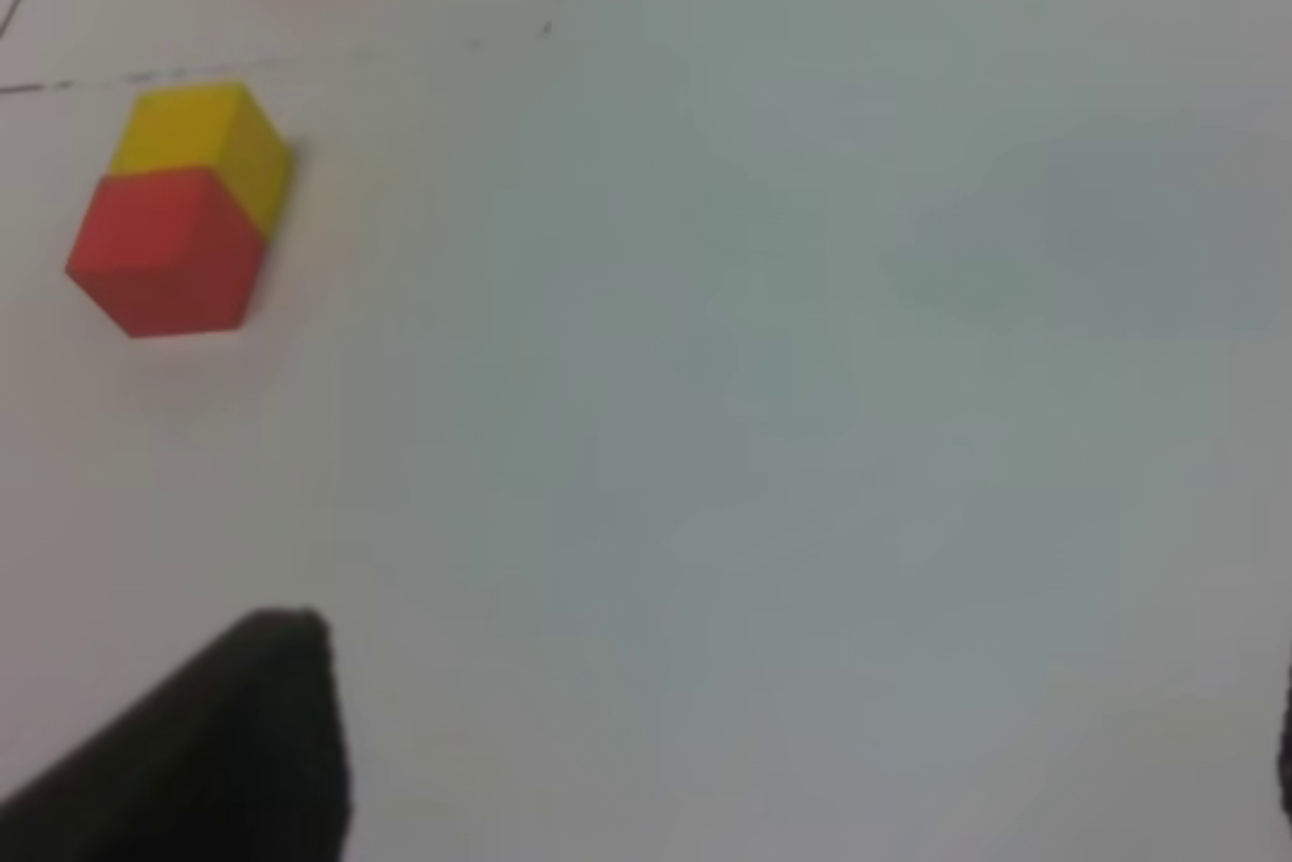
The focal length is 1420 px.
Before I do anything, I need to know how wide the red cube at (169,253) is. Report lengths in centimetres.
roughly 6.3 centimetres
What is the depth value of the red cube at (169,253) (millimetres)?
roughly 448 millimetres
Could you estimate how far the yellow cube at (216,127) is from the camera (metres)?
roughly 0.478 metres
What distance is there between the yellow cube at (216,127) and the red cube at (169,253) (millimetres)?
roughly 53 millimetres
